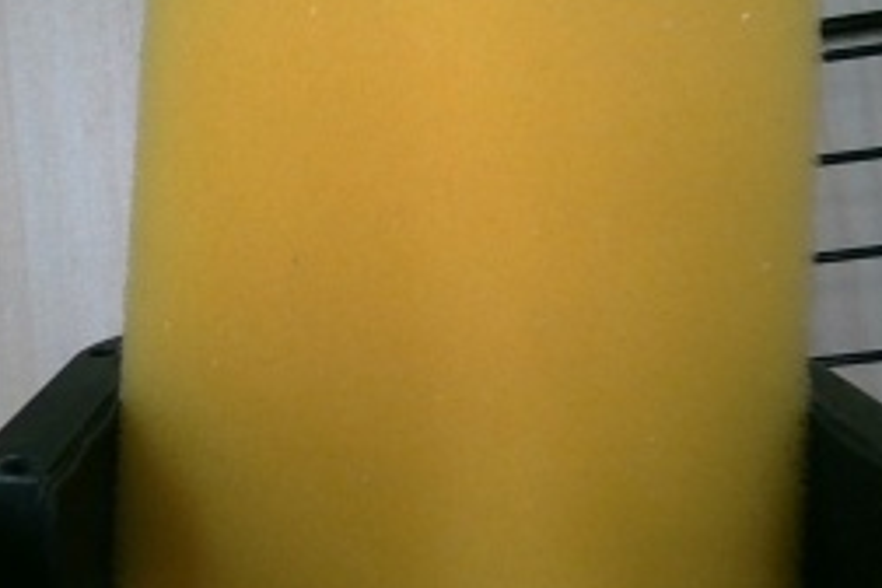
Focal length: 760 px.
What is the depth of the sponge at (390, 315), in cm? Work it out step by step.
True span ≈ 6.4 cm
Edges: (126, 307), (802, 329)
Apparent span = √((802 − 126)² + (329 − 307)²) = 676 px
Depth = focal length × true span ÷ apparent span = 760 × 6.4 ÷ 676 = 7.2 cm
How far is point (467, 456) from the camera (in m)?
0.067
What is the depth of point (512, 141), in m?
0.066
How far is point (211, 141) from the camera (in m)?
0.068
